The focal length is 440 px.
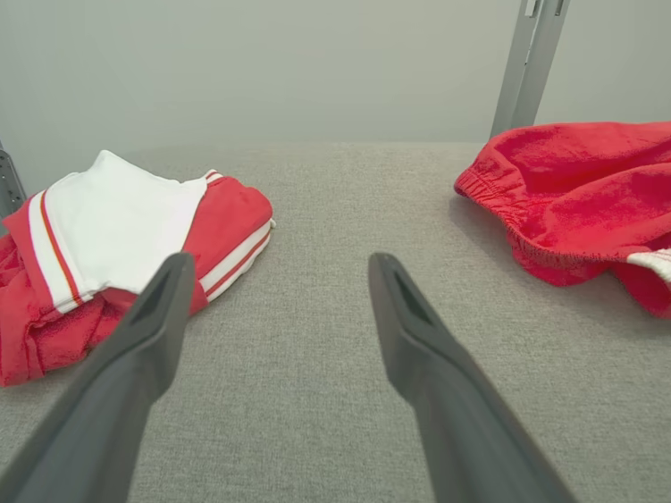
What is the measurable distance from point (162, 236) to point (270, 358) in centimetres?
10.3

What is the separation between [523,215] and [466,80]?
1.795ft

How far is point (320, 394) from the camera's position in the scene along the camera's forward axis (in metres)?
0.237

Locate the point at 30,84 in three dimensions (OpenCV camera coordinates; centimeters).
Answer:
(-57.3, -31.9, 73.8)

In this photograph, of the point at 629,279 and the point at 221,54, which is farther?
the point at 221,54

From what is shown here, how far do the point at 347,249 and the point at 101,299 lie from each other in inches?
6.85

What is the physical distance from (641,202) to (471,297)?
0.160 meters

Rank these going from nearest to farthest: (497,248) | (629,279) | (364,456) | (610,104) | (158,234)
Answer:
(364,456) < (158,234) < (629,279) < (497,248) < (610,104)

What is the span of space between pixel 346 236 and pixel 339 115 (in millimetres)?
527

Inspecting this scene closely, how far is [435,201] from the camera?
0.393m

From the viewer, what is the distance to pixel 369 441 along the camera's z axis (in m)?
0.221

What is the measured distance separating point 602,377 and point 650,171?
0.173 m

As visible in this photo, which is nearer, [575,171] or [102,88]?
[575,171]

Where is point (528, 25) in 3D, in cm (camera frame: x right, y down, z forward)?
(31.3, -37.0, 74.9)

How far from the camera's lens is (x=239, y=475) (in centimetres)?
20.3

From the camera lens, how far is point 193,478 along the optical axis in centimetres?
20.0

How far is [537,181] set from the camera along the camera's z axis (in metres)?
0.367

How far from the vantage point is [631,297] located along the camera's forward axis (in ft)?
0.996

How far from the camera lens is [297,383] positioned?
0.240 meters

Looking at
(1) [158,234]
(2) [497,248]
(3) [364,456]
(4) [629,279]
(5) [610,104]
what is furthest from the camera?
(5) [610,104]

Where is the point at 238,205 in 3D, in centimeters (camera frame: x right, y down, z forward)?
(-7.0, -3.4, 30.9)

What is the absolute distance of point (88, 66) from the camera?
0.730 meters

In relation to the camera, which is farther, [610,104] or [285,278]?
[610,104]
